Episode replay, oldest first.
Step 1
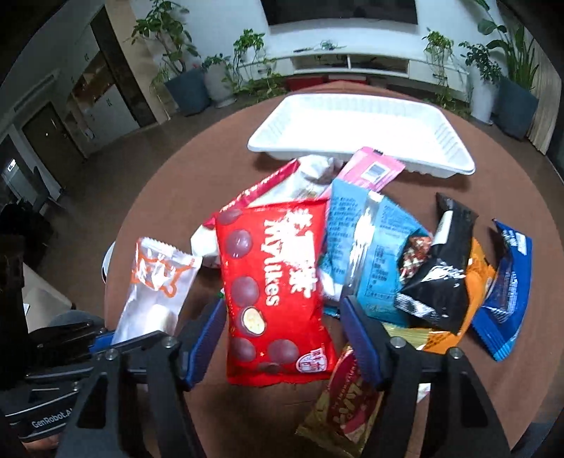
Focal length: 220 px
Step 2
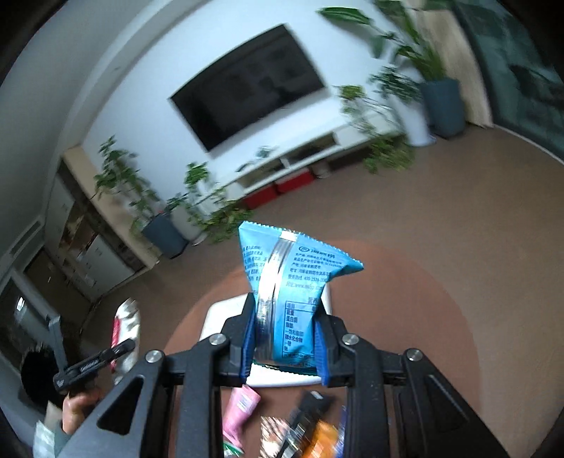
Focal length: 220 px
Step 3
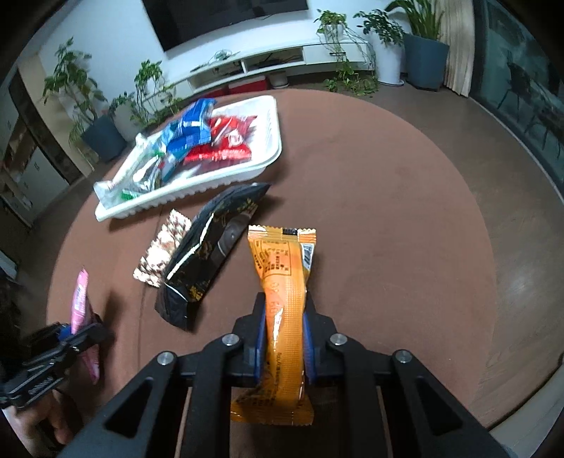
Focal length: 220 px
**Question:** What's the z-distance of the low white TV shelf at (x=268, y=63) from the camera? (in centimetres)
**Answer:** From where the picture was taken, the low white TV shelf at (x=268, y=63) is about 133.1 cm away.

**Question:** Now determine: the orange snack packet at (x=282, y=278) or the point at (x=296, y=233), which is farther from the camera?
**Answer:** Given the orange snack packet at (x=282, y=278) and the point at (x=296, y=233), the farther one from the lens is the point at (x=296, y=233).

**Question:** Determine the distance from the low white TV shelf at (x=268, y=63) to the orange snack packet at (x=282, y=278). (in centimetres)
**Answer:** A straight line from the low white TV shelf at (x=268, y=63) to the orange snack packet at (x=282, y=278) would be 195.9 cm long.

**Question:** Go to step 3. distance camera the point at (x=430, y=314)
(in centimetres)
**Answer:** The point at (x=430, y=314) sits 11.4 cm from the camera.

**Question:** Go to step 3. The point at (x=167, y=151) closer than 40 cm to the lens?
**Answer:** Yes.

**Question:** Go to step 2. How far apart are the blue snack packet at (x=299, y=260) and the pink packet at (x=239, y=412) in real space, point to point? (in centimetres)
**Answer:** A string stretched from the blue snack packet at (x=299, y=260) to the pink packet at (x=239, y=412) would measure 27.1 cm.

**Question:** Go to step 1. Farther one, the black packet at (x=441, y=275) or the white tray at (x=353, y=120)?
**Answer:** Between the black packet at (x=441, y=275) and the white tray at (x=353, y=120), the one lying at greater depth is the white tray.

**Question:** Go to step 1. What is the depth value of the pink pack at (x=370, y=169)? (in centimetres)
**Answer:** The pink pack at (x=370, y=169) is at a depth of 17.2 cm.

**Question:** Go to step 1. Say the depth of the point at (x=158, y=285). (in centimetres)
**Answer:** The range from the camera to the point at (x=158, y=285) is 12.7 cm.

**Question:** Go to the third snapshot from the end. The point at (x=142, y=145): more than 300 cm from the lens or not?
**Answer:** No.

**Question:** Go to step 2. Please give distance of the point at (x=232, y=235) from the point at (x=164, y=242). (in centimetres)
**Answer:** The segment joining the point at (x=232, y=235) and the point at (x=164, y=242) has a length of 94.1 cm.

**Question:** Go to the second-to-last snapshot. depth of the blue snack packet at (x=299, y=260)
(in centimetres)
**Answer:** The blue snack packet at (x=299, y=260) has a depth from the camera of 11.2 cm.

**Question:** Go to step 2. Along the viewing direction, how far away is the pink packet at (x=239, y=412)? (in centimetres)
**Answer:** Seen from the camera, the pink packet at (x=239, y=412) lies at a depth of 23.6 cm.

